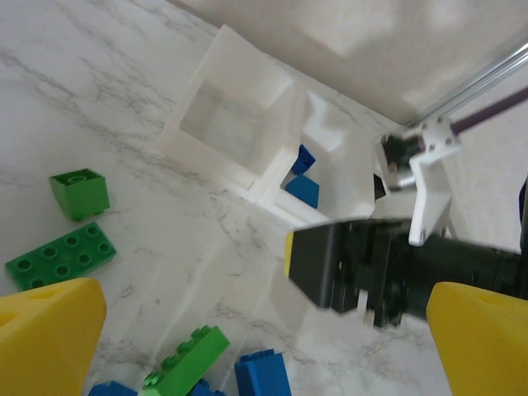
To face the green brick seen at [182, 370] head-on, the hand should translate 60 mm left and 150 mm down.
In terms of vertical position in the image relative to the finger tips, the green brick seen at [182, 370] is further down.
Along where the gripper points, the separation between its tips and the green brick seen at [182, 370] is 70 mm.
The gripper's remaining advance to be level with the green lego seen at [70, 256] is 110 mm.
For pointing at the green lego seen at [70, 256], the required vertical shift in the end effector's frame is down.
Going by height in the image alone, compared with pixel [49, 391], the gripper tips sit higher.
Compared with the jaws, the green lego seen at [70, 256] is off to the left.
